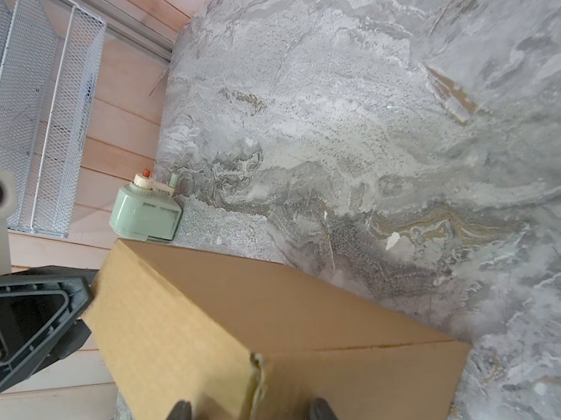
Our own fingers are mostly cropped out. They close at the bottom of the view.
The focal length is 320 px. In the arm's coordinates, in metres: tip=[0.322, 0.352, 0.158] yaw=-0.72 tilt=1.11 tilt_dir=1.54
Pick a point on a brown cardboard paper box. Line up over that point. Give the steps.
Brown cardboard paper box: pixel (232, 334)
Spot straight below the gripper: (245, 417)
Gap right in the image ~ 0.001 m
Gap up in the image ~ 0.023 m
Image right, in the arm's axes = (cos(yaw), sin(yaw)) = (cos(-0.72), sin(-0.72)) = (0.752, -0.659)
Image up, in the arm's axes = (-sin(yaw), cos(yaw)) = (0.659, 0.752)
Move = gap right * image right + gap up * image up = 0.001 * (0.752, -0.659) + 0.023 * (0.659, 0.752) = (0.016, 0.017) m
New position = tip + move = (0.322, 0.352) + (0.016, 0.017) = (0.338, 0.369) m
Length of the move = sqrt(0.016**2 + 0.017**2) = 0.023 m
Lined up before moving (within 0.02 m)? 0.023 >= 0.02, so no
